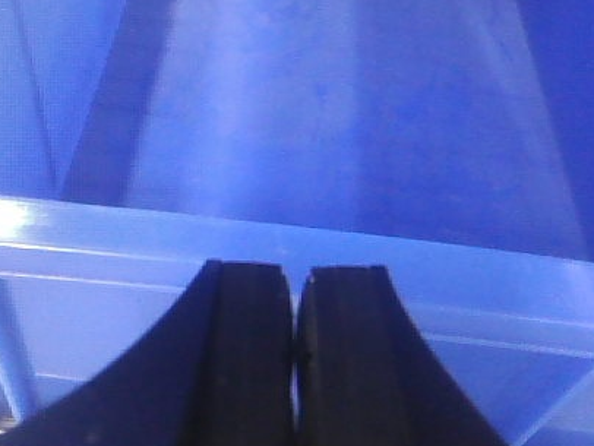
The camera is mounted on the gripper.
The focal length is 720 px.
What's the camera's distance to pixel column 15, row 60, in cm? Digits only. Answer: 30.8
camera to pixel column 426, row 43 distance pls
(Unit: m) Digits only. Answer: 0.545
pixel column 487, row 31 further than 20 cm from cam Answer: Yep
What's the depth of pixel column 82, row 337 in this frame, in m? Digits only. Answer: 0.265
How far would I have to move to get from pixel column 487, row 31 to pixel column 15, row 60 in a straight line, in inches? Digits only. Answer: 15.1
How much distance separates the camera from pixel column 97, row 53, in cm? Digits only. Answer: 45.3
